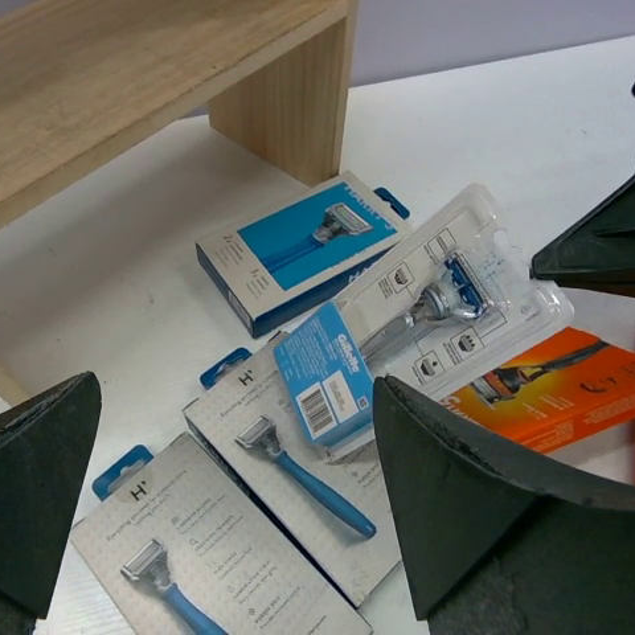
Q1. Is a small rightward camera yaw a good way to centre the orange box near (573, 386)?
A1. yes

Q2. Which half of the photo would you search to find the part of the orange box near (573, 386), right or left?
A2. right

